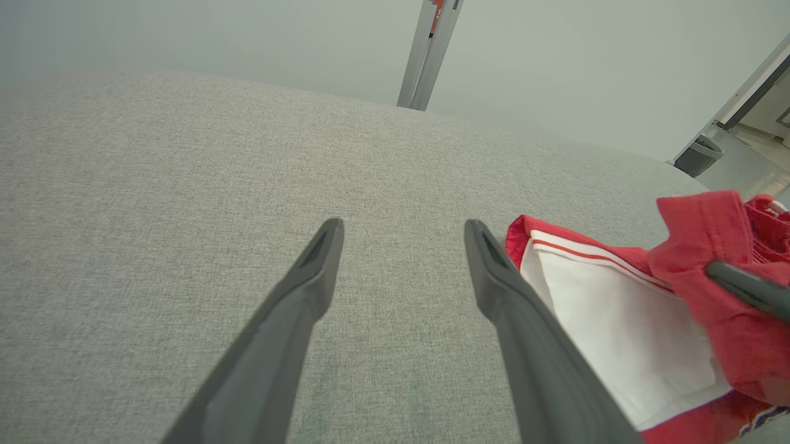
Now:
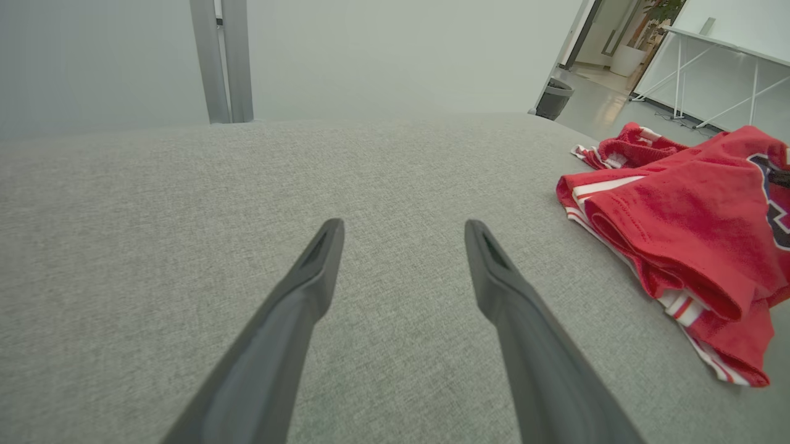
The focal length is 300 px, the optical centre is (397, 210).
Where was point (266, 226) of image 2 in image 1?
[481, 180]
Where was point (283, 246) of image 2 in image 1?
[491, 192]
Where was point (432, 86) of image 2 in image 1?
[575, 116]
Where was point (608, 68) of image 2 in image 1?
[781, 140]
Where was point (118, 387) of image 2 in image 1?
[430, 222]
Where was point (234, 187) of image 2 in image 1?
[459, 154]
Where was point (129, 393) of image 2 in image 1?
[435, 226]
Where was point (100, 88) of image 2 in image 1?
[339, 65]
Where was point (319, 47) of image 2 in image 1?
[492, 66]
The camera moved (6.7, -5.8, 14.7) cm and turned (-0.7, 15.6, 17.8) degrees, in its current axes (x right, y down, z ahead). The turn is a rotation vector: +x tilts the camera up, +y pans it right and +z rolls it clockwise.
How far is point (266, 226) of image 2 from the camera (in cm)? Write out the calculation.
Same point in image 1: (481, 180)
Lens distortion: small
With the camera's turn undone = (481, 180) rotated by (0.7, -15.6, -17.8) degrees = (385, 166)
Parallax in x = 385 - 266 = 119 px
Pixels from centre = 385 - 397 = -12 px
Depth = (focal length * move right - pixels from centre * move ahead) / parallax = (300 * 6.7 - (-12) * 14.7) / 119 = (2010 - (-176.4)) / 119 = 2186.4 / 119 = 18.4 cm
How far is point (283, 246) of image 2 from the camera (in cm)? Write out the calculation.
Same point in image 1: (491, 192)
Lens distortion: small
With the camera's turn undone = (491, 192) rotated by (0.7, -15.6, -17.8) degrees = (398, 175)
Parallax in x = 398 - 283 = 115 px
Pixels from centre = 398 - 397 = 1 px
Depth = (focal length * move right - pixels from centre * move ahead) / parallax = (300 * 6.7 - 1 * 14.7) / 115 = (2010 - 14.7) / 115 = 1995.3 / 115 = 17.4 cm
